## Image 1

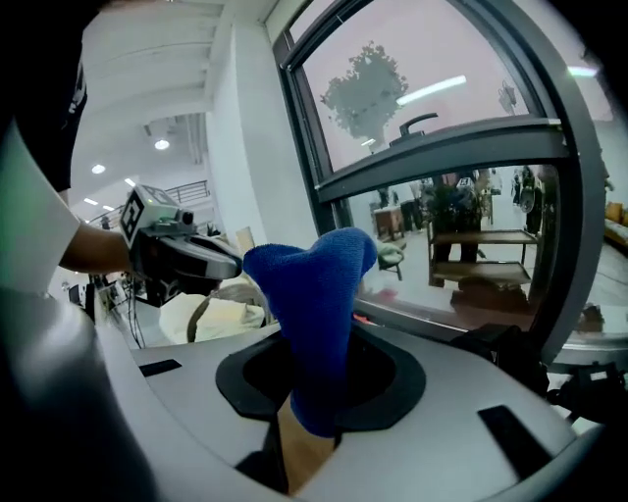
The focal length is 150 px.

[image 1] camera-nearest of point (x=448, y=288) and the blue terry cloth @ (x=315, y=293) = blue terry cloth @ (x=315, y=293)
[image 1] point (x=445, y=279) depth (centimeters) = 51.2
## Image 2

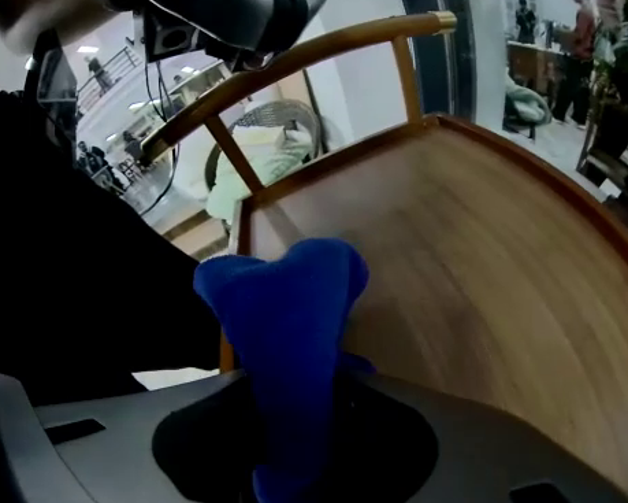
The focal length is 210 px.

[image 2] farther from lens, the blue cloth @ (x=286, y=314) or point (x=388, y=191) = point (x=388, y=191)
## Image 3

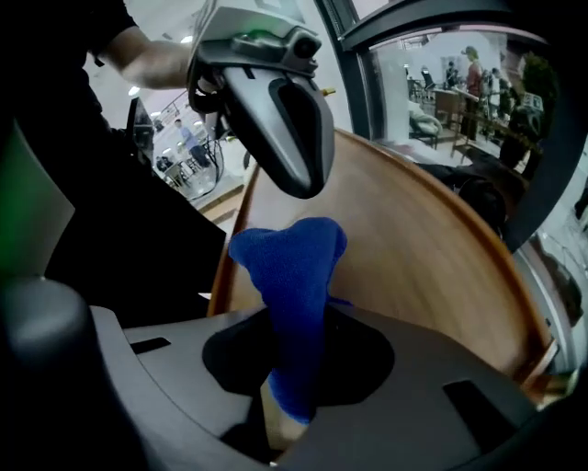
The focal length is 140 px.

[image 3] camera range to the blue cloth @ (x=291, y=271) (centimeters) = 9.1
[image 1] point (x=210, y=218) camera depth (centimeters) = 499.5
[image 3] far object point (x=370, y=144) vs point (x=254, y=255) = point (x=370, y=144)
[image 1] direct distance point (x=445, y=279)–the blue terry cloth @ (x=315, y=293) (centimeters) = 69.1
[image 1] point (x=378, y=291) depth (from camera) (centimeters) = 90.4
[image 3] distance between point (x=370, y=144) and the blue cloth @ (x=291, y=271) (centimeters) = 27.9
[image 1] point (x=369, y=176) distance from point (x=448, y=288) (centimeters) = 56.3
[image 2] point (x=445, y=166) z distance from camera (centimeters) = 18.0
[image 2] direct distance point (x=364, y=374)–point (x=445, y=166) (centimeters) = 19.9
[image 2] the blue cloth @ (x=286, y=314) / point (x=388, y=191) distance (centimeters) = 15.4
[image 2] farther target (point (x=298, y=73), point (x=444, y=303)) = point (x=298, y=73)
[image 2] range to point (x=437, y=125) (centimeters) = 22.8
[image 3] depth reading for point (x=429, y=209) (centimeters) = 11.8
